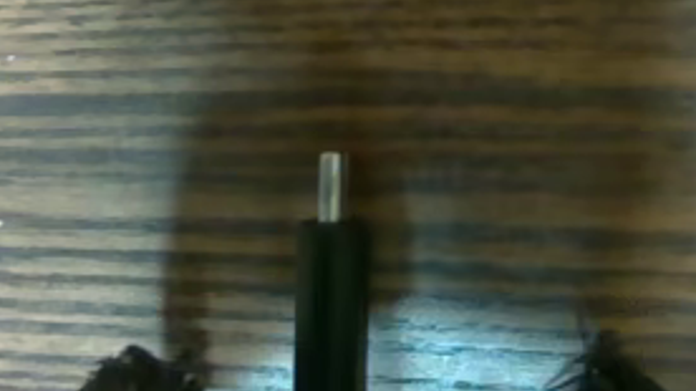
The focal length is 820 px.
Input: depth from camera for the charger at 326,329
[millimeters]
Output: 90 mm
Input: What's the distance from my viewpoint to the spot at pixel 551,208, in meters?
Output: 0.091 m
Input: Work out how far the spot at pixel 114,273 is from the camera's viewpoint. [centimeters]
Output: 10.6 cm
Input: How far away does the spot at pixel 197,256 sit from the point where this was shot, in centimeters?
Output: 10.2 cm
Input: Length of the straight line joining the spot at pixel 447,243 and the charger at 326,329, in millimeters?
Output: 17 mm
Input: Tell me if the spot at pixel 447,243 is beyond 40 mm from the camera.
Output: yes
